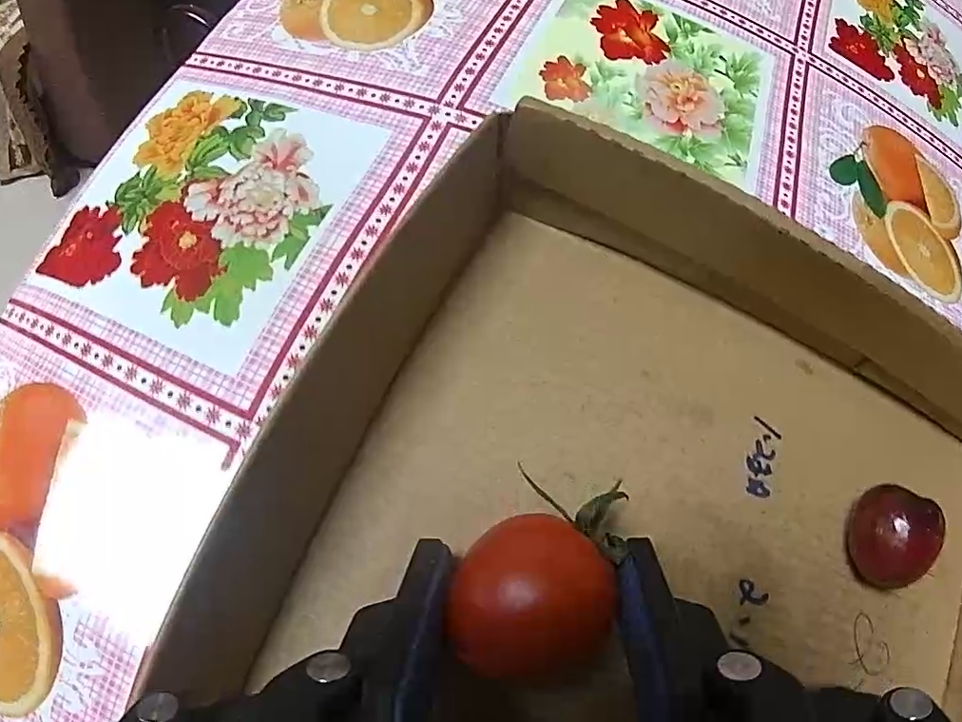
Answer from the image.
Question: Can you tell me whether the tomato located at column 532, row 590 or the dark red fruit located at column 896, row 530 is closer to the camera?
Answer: The tomato, I think.

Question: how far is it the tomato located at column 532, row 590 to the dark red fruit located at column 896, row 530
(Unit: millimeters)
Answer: Approximately 100 mm.

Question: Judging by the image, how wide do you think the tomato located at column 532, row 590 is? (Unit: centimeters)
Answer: Just about 3.2 cm.

